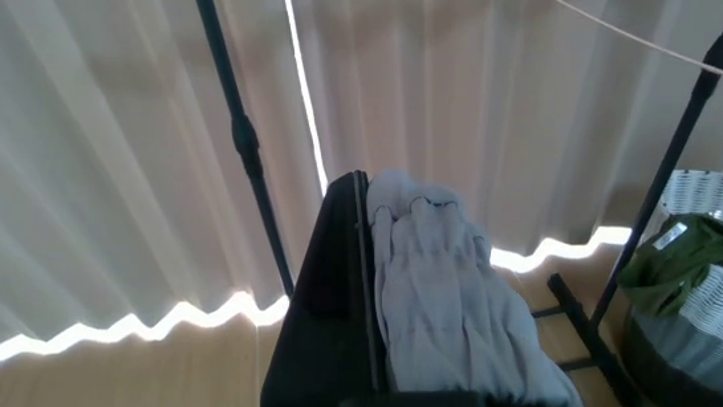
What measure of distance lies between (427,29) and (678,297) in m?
0.662

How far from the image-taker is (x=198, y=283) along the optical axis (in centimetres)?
119.5

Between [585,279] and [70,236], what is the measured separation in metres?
1.378

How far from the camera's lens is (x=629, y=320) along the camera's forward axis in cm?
105.7

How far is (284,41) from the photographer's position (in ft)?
2.583

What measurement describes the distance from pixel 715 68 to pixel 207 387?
125.9 centimetres

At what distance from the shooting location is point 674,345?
3.001ft

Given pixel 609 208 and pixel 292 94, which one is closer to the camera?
pixel 292 94

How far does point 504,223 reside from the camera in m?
1.256

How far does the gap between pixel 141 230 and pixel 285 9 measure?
2.168ft

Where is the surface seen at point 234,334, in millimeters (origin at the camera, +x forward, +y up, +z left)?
(1254, -385, 378)

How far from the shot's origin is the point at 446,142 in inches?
40.22

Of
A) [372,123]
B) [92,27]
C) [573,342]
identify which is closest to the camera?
[92,27]

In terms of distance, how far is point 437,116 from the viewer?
0.976 m

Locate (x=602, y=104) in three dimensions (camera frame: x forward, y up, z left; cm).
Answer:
(103.5, 23.1, -55.4)

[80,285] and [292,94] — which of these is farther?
[80,285]

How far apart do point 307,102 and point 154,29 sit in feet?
0.988

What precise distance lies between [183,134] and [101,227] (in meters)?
0.348

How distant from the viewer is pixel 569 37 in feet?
2.975

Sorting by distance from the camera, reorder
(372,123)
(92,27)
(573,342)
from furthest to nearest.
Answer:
(573,342) → (372,123) → (92,27)

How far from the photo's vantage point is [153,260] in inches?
45.13

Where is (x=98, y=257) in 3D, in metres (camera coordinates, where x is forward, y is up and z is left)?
(1.056, -0.137, 0.666)

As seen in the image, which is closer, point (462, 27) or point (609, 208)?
point (462, 27)
